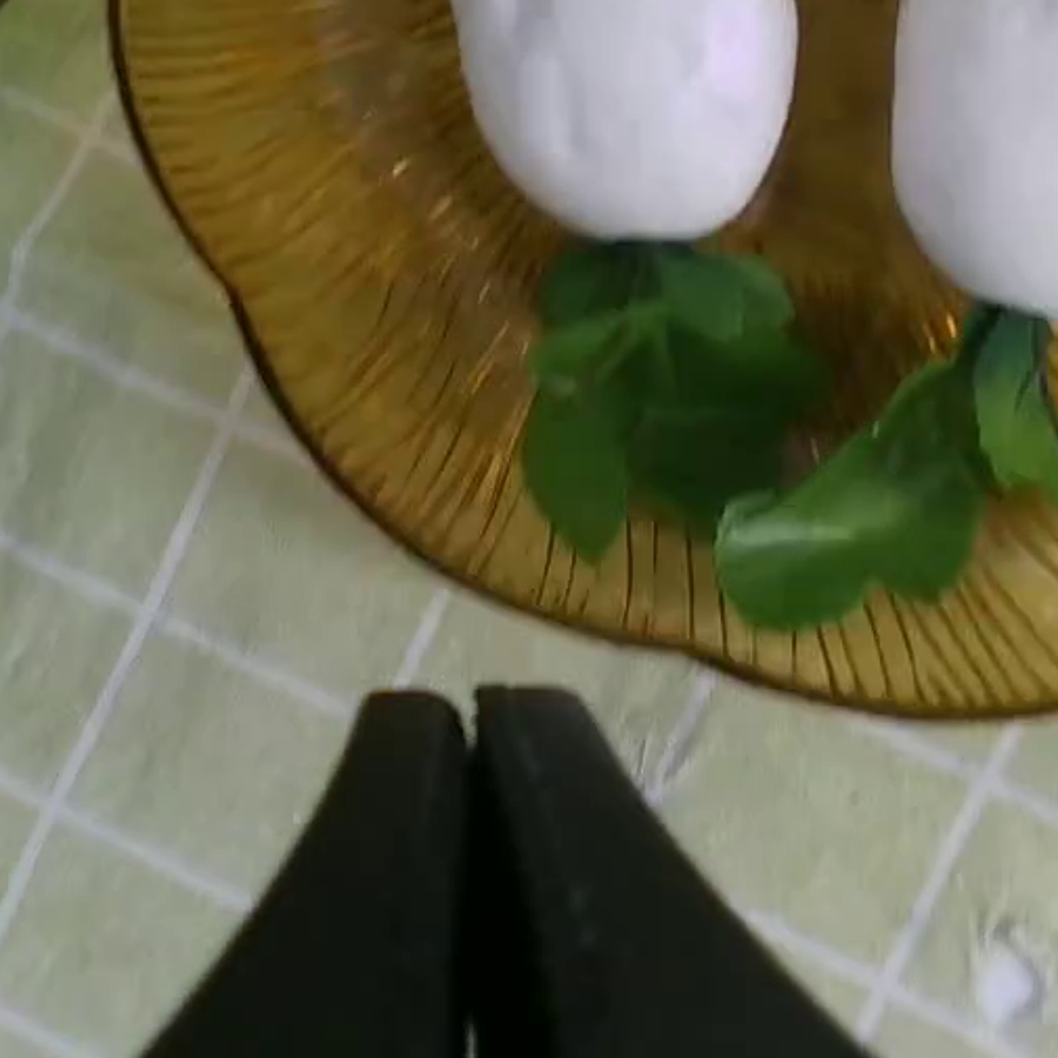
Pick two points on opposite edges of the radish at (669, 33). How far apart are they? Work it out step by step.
Actual span ≈ 5.1 cm
Edge pixels: (464, 61), (794, 17)
Span in pixels = √((794 − 464)² + (61 − 17)²) = 333 px
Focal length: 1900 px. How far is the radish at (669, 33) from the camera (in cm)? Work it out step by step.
Distance from the camera = focal length × actual span / span in pixels = 1900 × 5.1 / 333 = 29.1 cm
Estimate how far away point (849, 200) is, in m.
0.32
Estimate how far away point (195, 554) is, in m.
0.34
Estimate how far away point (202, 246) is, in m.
0.31
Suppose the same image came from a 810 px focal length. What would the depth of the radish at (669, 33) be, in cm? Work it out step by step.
Distance from the camera = focal length × actual span / span in pixels = 810 × 5.1 / 333 = 12.4 cm
